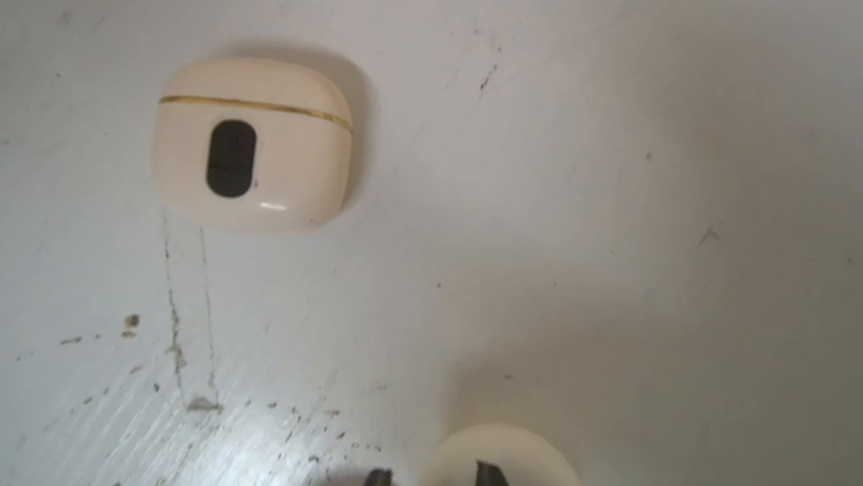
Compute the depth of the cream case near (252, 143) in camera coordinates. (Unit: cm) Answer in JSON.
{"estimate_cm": 11.3}

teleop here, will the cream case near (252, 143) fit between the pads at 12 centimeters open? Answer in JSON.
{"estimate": true}

